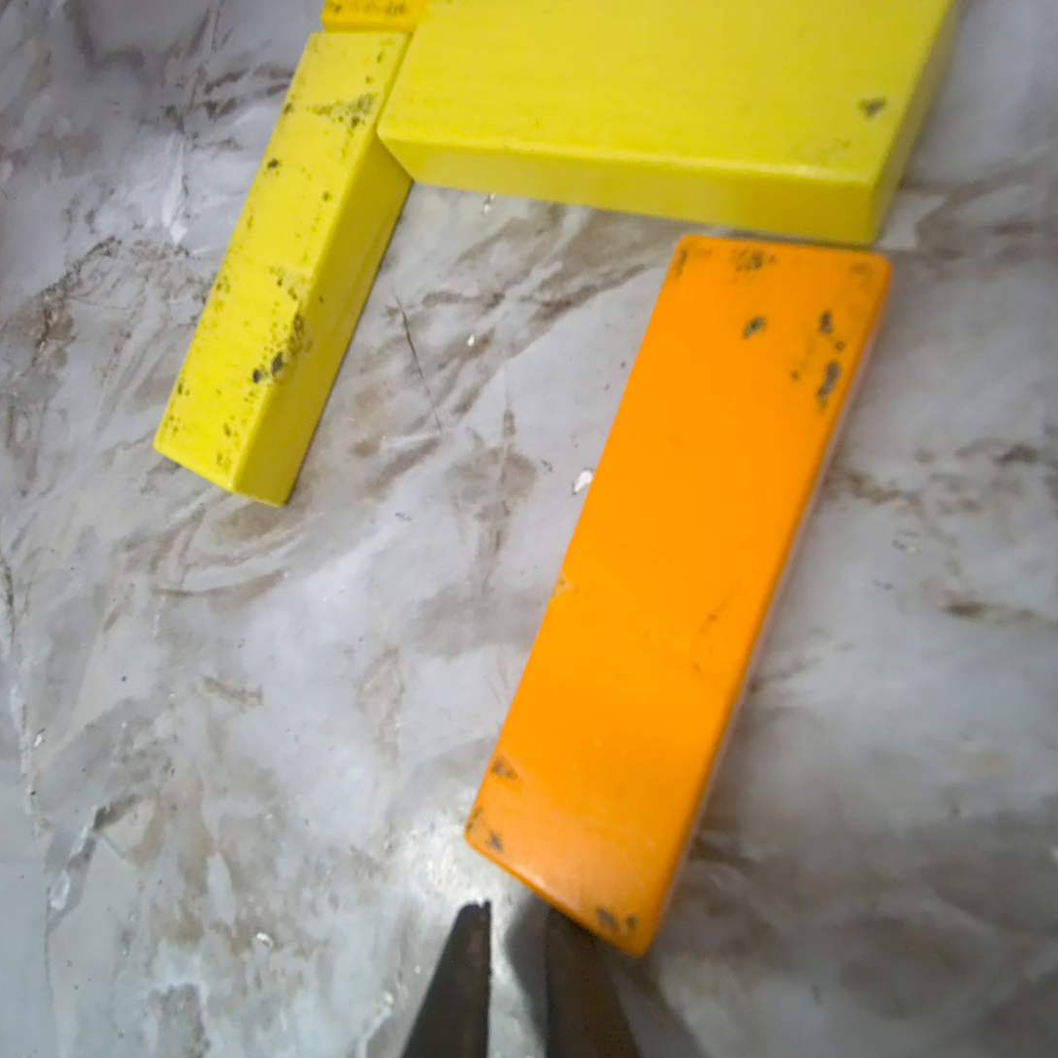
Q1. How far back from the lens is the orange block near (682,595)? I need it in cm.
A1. That's 8.4 cm.

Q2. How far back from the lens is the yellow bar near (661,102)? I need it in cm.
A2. That's 9.6 cm.

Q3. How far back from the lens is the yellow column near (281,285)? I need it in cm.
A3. That's 12.8 cm.

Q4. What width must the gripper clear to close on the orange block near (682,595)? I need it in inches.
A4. Probably around 1.1 in.

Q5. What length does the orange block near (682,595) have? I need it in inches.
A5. It measures roughly 3.4 in.

